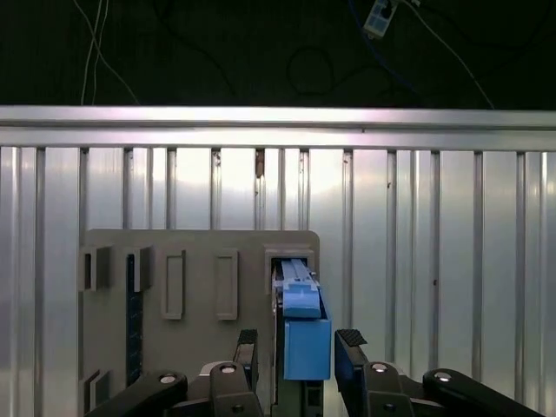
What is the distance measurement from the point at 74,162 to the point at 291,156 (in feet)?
0.648

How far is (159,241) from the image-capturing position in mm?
303

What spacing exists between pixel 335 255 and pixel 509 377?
194 millimetres

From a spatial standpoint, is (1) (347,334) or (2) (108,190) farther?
(2) (108,190)

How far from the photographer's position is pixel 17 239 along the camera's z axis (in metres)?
0.310

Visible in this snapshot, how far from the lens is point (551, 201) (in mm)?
314

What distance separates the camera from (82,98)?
1.144 meters

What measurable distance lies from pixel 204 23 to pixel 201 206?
3.443ft

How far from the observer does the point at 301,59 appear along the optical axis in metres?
1.140

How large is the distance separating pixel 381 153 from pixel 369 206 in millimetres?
50

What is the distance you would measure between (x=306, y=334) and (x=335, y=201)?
17.8 centimetres

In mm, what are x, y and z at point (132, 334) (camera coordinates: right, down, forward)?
(-119, 101, 285)

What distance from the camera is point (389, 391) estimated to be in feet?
0.318

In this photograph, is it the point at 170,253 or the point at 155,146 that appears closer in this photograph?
the point at 170,253

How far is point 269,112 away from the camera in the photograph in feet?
1.023

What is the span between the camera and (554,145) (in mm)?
313

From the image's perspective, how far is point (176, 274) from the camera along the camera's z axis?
0.966ft

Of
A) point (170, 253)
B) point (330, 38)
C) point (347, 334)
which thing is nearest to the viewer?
point (347, 334)

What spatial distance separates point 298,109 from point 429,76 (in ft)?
3.382

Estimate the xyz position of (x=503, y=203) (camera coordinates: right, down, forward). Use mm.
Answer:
(209, -8, 313)

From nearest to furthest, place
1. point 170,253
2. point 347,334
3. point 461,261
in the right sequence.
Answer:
point 347,334 < point 170,253 < point 461,261

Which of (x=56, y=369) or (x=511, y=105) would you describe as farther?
(x=511, y=105)

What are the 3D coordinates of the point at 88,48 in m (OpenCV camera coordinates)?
(-0.630, -0.551, 1.144)
